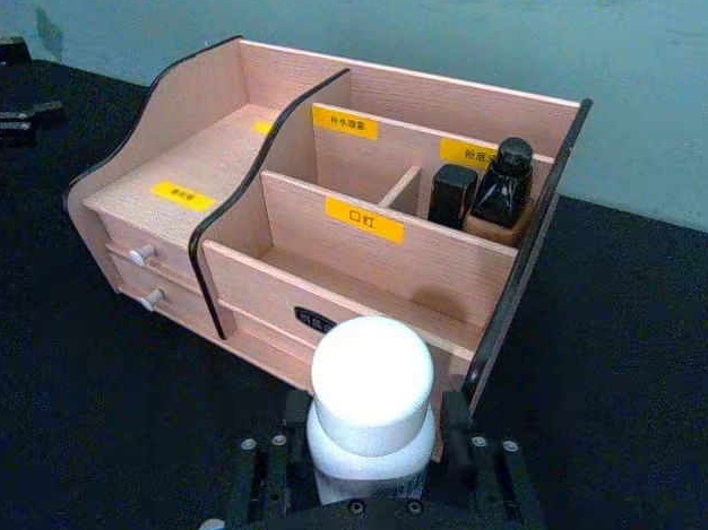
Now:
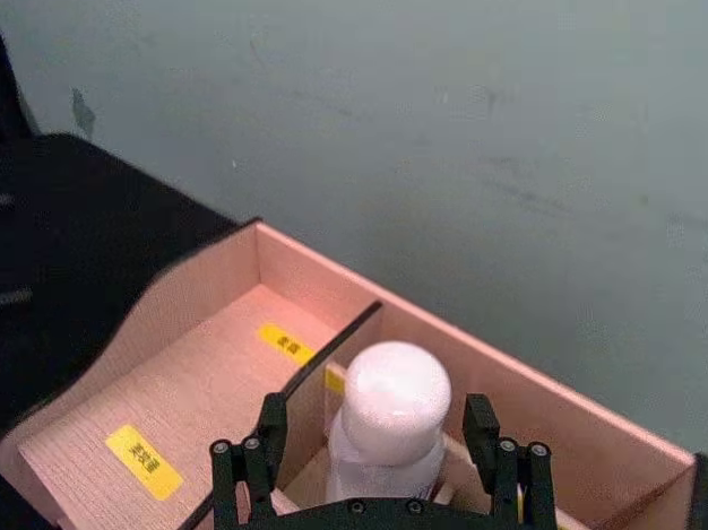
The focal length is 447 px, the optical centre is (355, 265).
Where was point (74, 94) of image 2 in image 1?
[37, 12]
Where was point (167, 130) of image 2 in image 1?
[138, 26]
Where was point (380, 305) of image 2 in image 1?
[349, 70]
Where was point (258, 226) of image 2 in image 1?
[240, 41]
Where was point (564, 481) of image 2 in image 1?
hidden
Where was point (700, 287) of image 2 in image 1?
[596, 32]
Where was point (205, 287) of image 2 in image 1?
[204, 92]
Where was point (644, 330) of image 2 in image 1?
[562, 89]
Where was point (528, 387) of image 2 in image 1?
[464, 94]
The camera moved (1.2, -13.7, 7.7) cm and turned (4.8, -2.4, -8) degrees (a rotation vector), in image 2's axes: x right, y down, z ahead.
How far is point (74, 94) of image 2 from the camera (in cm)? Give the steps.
Match in image 1: (37, 12)
Lens distortion: small
With the camera's turn undone = (37, 12) rotated by (-4.8, 2.4, 8) degrees = (110, 28)
Parallax in y = 28 - 94 = -66 px
Pixels from centre = 28 - 265 = -237 px
Depth = (focal length × move down - pixels from centre × move ahead) / parallax = (447 × (-13.7) - (-237) × 7.7) / (-66) = (-6123.9 - (-1824.9)) / (-66) = -4299 / (-66) = 65.1 cm
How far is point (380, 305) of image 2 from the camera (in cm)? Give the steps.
Match in image 1: (349, 70)
Lens distortion: small
With the camera's turn undone = (349, 70) rotated by (-4.8, 2.4, 8) degrees = (391, 115)
Parallax in y = 115 - 305 = -190 px
Pixels from centre = 115 - 265 = -150 px
Depth = (focal length × move down - pixels from centre × move ahead) / parallax = (447 × (-13.7) - (-150) × 7.7) / (-190) = (-6123.9 - (-1155)) / (-190) = -4968.9 / (-190) = 26.2 cm
